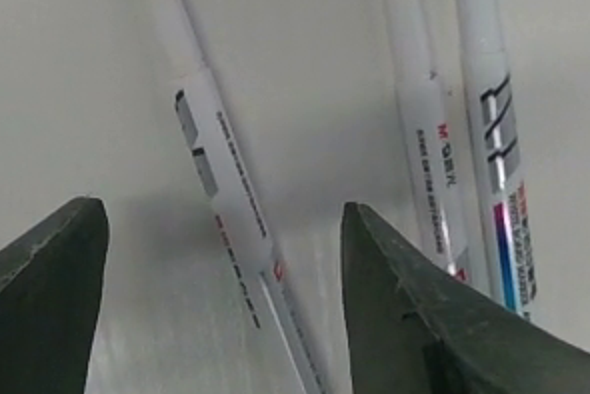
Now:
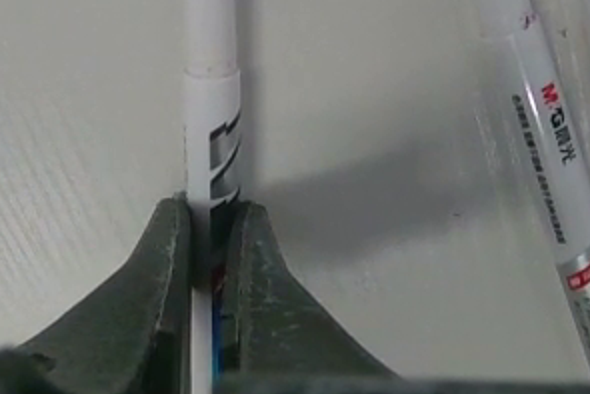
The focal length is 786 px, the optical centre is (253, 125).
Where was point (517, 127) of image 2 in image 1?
[417, 154]
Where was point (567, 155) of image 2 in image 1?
[450, 180]
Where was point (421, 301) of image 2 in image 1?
[326, 302]
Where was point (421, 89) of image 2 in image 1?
[348, 120]
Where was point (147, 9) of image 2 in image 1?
[150, 26]
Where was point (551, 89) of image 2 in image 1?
[443, 127]
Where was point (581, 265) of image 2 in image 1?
[451, 272]
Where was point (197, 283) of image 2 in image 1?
on the gripper
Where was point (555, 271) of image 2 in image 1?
hidden
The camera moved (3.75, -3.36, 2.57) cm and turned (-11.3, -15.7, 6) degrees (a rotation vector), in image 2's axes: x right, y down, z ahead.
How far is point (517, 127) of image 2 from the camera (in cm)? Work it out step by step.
In image 1: (417, 154)
Lens distortion: small
Without the rotation = (417, 154) rotated by (11.3, 15.7, -6) degrees = (661, -40)
Parallax in y = -40 - 127 = -167 px
Pixels from centre = -40 - 125 = -165 px
Depth = (focal length · move down - pixels from centre · move ahead) / parallax = (786 · (-3.36) - (-165) · 2.57) / (-167) = (-2640.96 - (-424.05)) / (-167) = -2216.91 / (-167) = 13.3 cm
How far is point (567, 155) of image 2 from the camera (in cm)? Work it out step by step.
In image 1: (450, 180)
Lens distortion: small
Without the rotation = (450, 180) rotated by (11.3, 15.7, -6) degrees = (703, -15)
Parallax in y = -15 - 155 = -170 px
Pixels from centre = -15 - 125 = -140 px
Depth = (focal length · move down - pixels from centre · move ahead) / parallax = (786 · (-3.36) - (-140) · 2.57) / (-170) = (-2640.96 - (-359.8)) / (-170) = -2281.16 / (-170) = 13.4 cm
